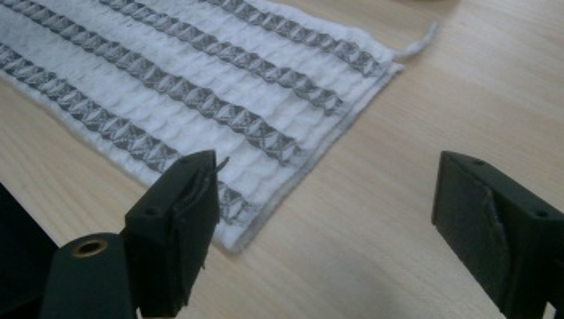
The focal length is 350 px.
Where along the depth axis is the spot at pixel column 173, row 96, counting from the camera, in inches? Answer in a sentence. Measured from the camera, the spot at pixel column 173, row 96 is 7.5 inches away.
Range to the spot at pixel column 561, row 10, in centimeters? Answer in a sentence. In camera coordinates, the spot at pixel column 561, row 10 has a depth of 20.9 centimeters.
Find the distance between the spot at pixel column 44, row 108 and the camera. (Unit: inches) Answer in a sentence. The distance from the camera to the spot at pixel column 44, row 108 is 7.7 inches.
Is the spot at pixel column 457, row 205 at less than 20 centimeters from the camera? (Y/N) Y
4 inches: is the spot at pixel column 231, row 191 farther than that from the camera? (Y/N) Y
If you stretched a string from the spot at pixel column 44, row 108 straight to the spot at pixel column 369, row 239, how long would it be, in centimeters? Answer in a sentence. Taking depth into account, the spot at pixel column 44, row 108 and the spot at pixel column 369, row 239 are 18.5 centimeters apart.
